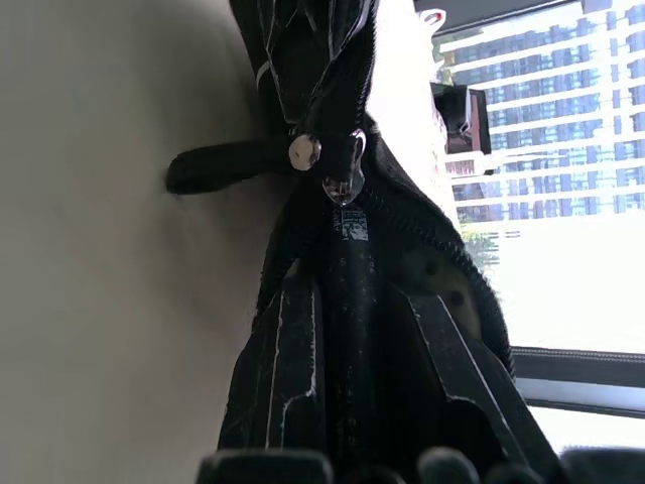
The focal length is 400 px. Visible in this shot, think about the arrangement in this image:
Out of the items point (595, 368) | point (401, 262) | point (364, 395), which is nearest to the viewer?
point (364, 395)

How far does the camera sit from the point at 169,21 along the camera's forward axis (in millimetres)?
132

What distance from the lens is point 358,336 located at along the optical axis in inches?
2.99

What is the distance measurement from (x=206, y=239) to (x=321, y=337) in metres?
0.074

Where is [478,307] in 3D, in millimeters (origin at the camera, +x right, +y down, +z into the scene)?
(40, 16, 100)

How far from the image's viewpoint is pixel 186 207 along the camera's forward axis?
126mm

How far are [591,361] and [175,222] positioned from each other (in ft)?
3.721

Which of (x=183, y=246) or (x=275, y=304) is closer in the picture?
(x=275, y=304)

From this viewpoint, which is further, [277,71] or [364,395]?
[277,71]

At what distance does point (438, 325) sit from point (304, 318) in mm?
24

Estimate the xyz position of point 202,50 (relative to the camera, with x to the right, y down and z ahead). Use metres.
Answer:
(-0.043, -0.070, 0.143)

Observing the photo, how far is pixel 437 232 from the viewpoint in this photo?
0.101 meters

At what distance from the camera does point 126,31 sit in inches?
4.55

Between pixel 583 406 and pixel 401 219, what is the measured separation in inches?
48.13

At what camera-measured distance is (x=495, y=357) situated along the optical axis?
0.064 meters

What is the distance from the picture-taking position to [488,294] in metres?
0.102

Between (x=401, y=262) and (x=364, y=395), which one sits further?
(x=401, y=262)

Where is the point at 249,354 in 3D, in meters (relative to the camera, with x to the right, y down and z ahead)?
(-0.012, 0.018, 0.065)

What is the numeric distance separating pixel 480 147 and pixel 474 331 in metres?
0.850

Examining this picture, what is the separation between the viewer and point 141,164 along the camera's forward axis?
0.114 meters

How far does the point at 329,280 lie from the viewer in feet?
0.286

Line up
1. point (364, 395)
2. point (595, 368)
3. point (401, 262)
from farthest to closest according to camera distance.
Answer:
point (595, 368) > point (401, 262) > point (364, 395)

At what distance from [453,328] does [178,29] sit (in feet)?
0.432
